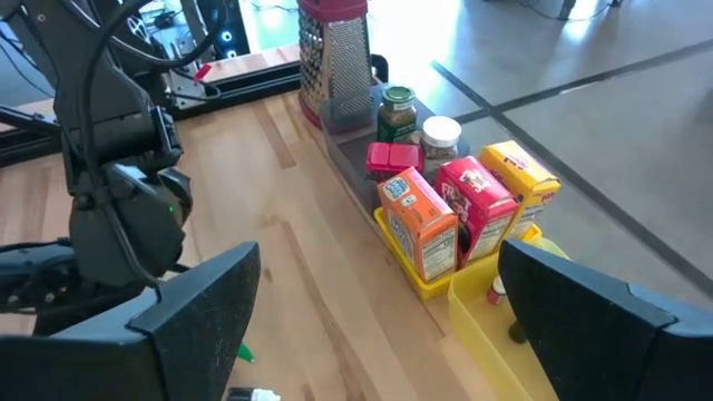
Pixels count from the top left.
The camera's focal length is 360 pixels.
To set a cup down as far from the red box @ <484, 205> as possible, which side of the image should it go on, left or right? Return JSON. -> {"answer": "left"}
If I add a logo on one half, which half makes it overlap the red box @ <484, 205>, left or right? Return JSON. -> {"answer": "right"}
